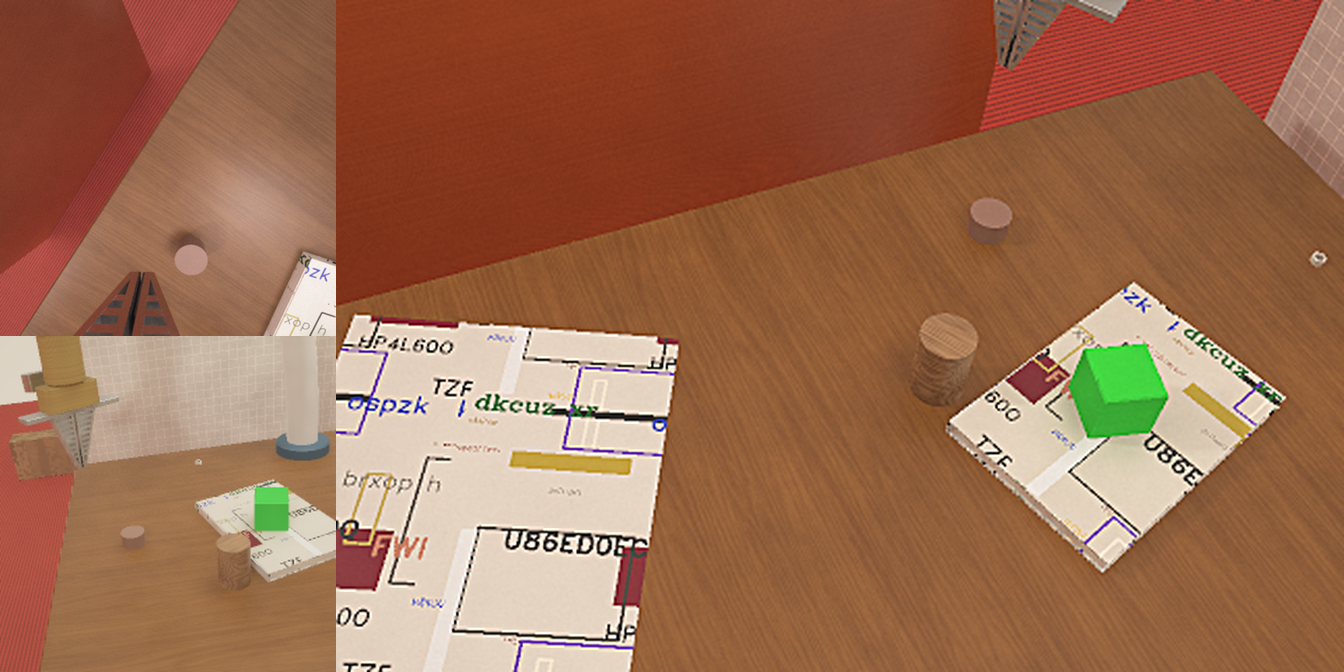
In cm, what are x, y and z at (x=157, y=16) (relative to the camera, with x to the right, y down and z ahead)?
(-5.5, -78.8, 103.7)

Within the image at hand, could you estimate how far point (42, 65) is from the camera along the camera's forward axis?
42.2 cm

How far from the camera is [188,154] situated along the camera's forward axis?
18.9 cm

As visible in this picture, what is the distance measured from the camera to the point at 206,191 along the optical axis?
0.634 feet

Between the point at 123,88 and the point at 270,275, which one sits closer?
the point at 270,275

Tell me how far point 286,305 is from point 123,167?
104.7 centimetres

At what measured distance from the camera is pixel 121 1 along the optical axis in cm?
52.2

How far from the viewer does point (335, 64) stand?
0.561ft

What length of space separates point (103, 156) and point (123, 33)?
2.261ft

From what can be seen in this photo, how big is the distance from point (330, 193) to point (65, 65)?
0.567 m

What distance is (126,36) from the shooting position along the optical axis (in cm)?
64.4

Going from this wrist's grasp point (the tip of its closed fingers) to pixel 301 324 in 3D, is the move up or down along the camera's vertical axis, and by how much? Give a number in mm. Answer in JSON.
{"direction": "down", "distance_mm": 102}

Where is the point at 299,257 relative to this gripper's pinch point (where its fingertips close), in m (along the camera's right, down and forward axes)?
(0.142, 0.037, 0.107)

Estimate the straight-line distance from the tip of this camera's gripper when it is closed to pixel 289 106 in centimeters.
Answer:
18.3

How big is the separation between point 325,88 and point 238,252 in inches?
6.72

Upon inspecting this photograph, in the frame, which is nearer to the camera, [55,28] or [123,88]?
[55,28]

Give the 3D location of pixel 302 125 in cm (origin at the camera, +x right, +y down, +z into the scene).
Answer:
(12.2, -3.8, 18.0)

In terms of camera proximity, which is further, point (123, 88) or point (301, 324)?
point (123, 88)

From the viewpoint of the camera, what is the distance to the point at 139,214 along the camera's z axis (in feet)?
0.658

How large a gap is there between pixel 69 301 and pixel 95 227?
9.5 cm

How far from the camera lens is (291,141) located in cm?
18.2

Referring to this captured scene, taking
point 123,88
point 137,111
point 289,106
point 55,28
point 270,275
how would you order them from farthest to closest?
point 137,111 → point 123,88 → point 55,28 → point 270,275 → point 289,106

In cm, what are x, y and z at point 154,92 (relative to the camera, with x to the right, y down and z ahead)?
(-7.4, -41.4, 109.3)

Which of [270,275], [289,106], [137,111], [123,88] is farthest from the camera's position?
[137,111]

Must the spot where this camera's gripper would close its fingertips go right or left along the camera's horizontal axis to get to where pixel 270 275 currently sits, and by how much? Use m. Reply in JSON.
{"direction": "right", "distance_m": 0.117}

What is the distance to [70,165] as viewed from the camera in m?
0.865

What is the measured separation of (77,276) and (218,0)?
51.29 inches
